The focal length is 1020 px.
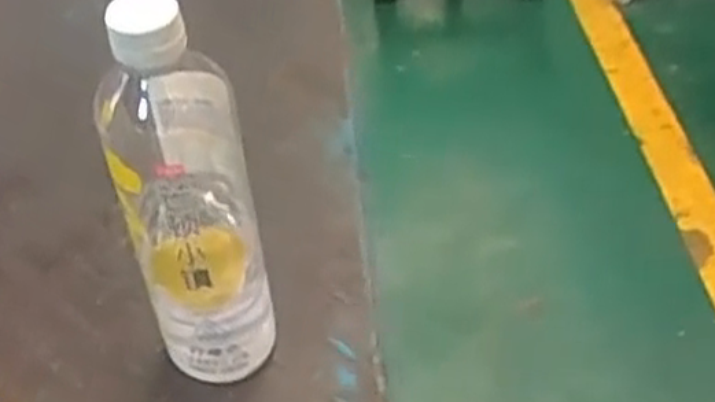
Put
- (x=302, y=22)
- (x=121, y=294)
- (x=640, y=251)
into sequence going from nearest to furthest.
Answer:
(x=121, y=294) < (x=302, y=22) < (x=640, y=251)

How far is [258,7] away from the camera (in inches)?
42.59

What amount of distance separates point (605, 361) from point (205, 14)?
0.705m

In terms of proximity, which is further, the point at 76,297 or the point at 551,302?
the point at 551,302

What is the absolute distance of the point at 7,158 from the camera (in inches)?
26.54

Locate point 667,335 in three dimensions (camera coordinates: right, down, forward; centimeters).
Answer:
(43.0, 18.7, 140.9)

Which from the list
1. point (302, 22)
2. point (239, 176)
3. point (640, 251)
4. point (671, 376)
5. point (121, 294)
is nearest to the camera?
point (239, 176)

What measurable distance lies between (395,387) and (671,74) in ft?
3.066

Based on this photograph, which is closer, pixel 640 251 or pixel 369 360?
pixel 369 360

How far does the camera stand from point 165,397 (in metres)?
0.539

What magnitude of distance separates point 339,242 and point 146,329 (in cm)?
13.0

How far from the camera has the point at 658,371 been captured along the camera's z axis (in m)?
1.366

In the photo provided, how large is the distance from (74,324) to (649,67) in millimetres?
1504

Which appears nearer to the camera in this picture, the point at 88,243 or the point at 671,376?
the point at 88,243

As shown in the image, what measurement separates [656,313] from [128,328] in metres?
1.020

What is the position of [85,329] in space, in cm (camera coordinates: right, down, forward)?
(-15.6, 7.4, 58.3)

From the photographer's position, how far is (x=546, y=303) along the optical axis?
4.769 feet

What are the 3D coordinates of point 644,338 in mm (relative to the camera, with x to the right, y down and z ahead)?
(396, 189, 1402)

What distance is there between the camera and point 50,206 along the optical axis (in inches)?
25.35

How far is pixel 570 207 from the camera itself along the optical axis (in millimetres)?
1590

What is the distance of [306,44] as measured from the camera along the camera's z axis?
1.138 m

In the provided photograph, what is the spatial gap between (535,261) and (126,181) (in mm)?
1122

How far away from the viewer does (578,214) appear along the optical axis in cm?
158.2
